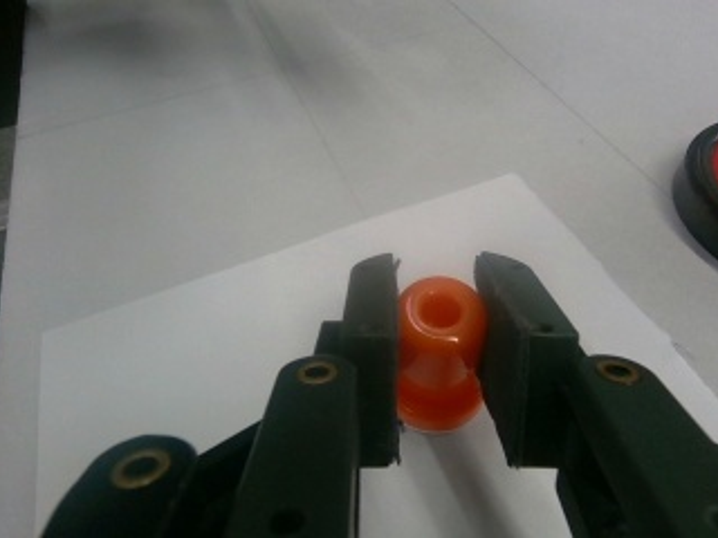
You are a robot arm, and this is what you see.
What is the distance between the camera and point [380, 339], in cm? About 6.9 centimeters.
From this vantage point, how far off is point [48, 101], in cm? Roughly 21.1 centimeters from the viewpoint.
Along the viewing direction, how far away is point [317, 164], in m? Estimated at 0.172 meters.
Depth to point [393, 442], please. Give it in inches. 2.8 inches or so.
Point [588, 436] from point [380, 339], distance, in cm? About 3.0 centimeters.
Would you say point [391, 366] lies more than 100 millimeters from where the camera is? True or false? false
